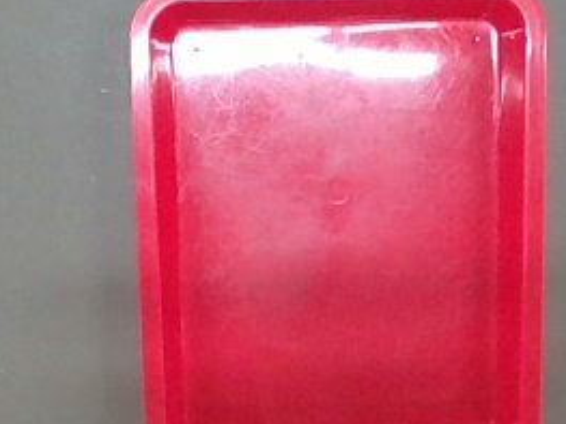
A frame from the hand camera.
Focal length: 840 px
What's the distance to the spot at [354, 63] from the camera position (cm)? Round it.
Around 56cm.
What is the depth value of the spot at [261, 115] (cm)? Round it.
Roughly 56cm.
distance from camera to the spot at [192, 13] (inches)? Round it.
It's about 21in away.
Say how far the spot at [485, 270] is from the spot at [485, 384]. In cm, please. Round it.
Close to 8cm.
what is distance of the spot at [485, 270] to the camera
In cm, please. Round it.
Close to 57cm.
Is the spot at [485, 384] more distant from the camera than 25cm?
Yes
